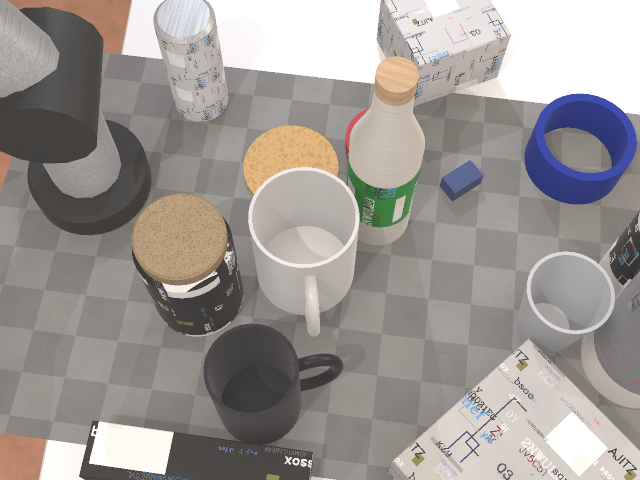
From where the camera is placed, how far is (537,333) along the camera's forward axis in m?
0.73

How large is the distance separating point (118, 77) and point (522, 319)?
1.514ft

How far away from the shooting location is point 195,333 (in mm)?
766

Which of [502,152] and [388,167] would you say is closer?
[388,167]

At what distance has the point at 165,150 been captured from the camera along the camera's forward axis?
33.69 inches

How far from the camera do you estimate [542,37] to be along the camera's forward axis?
912 millimetres

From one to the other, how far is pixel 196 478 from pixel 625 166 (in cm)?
46.1

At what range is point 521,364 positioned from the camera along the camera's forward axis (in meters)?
0.71

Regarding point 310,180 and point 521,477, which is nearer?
point 521,477

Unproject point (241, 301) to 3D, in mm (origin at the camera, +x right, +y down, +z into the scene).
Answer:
(-69, 54, 782)

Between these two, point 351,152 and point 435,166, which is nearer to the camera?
point 351,152

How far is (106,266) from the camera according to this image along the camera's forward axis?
80.7cm

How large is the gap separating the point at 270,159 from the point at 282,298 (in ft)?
0.51

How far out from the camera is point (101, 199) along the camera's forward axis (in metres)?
0.80

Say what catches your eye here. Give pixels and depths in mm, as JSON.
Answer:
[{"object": "block", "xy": [461, 180], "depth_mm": 824}, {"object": "can", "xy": [192, 57], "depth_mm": 767}]

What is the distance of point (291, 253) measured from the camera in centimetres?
80.8

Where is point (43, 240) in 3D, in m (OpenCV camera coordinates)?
(-0.255, 0.000, 0.817)

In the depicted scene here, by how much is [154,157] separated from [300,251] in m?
0.17
